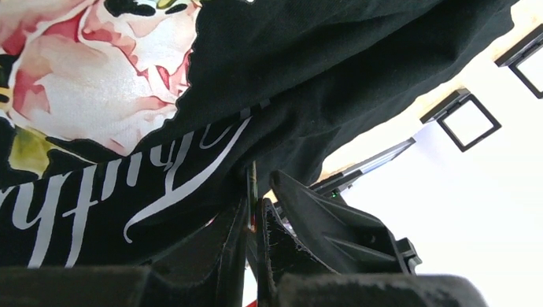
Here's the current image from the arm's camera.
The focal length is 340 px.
Question: Between the point at (228, 245) and the point at (216, 154), how much farther out is the latter (cm)?
Answer: Approx. 4.6cm.

Question: depth of the point at (444, 27)
I need it in cm.
Answer: Approx. 14.5cm.

Question: Measure how far the point at (216, 154) and the point at (228, 245) are from each other. I need it in cm.
Answer: Approx. 5.3cm.

Question: Distance from camera to the point at (72, 219): does it exceed 20cm? Return a boolean.
Answer: False

Question: I'm checking: the point at (395, 80) further than 20cm from the camera? Return a boolean.
Answer: False

Question: Is the point at (397, 139) at a shallower depth than the point at (278, 99)? Return a boolean.
Answer: False

